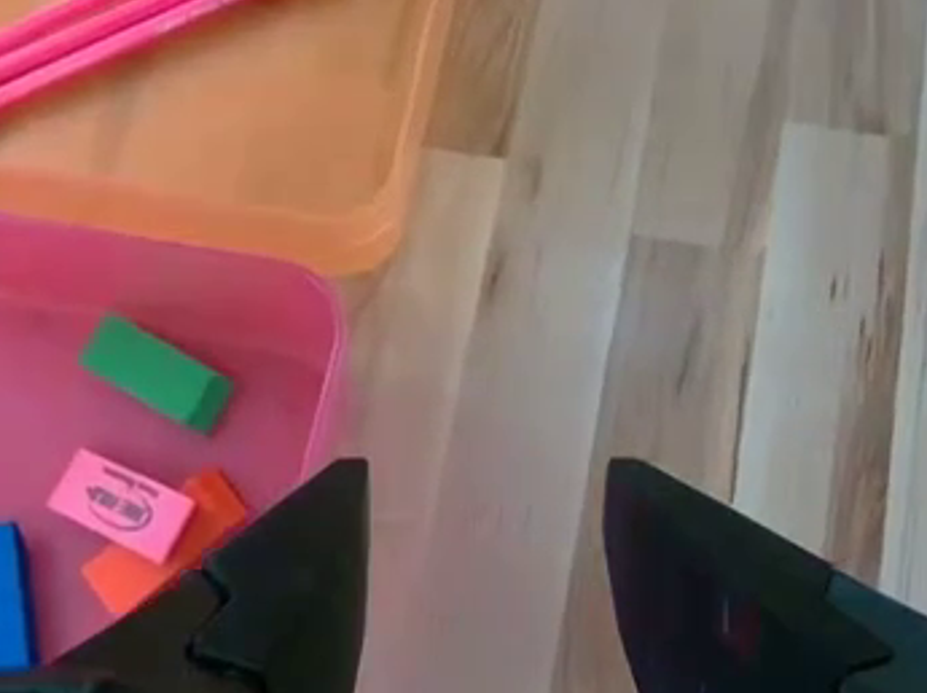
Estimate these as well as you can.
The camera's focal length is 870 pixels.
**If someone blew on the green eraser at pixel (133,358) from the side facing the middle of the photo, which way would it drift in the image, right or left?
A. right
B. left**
B

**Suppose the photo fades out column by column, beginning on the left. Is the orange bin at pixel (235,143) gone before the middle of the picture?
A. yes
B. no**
A

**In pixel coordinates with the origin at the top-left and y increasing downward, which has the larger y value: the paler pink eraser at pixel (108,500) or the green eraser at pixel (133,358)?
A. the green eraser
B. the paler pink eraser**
B

